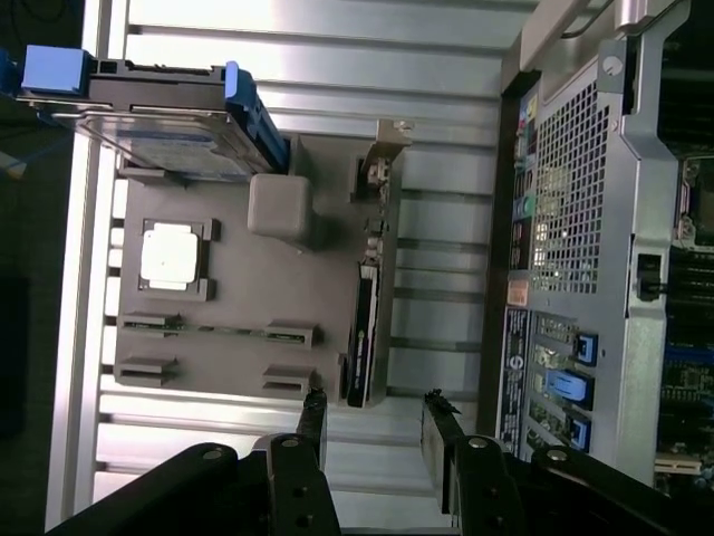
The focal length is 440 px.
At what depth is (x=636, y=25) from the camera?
7.60 inches

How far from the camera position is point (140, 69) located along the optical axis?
20.1 cm

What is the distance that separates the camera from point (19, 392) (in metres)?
1.22

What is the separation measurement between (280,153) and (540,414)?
0.834ft

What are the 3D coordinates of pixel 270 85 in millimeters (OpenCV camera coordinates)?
(-70, -154, 358)

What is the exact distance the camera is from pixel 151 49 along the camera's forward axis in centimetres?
36.0

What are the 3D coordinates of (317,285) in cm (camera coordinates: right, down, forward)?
(-3.1, 1.0, 35.0)

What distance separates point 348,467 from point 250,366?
0.11 metres

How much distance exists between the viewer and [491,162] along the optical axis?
354mm

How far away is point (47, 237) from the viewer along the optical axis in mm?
1223

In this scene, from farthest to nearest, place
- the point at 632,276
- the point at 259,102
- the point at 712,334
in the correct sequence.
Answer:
1. the point at 712,334
2. the point at 259,102
3. the point at 632,276

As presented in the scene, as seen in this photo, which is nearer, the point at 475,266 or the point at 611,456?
the point at 611,456

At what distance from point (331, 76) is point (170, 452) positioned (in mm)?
334

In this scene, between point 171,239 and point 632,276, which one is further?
point 171,239

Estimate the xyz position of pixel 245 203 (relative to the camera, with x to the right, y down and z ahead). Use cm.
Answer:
(-8.8, -5.5, 34.9)

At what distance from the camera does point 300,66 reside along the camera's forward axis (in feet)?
1.17

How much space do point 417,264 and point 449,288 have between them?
3.2 centimetres

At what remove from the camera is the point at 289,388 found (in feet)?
1.08

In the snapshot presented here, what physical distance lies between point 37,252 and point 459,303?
1.31 meters

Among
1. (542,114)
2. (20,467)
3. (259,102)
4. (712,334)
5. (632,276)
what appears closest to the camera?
(632,276)

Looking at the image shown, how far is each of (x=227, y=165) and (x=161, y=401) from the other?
0.20 m

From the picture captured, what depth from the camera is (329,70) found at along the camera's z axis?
0.36 meters

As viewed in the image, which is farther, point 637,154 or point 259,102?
point 259,102
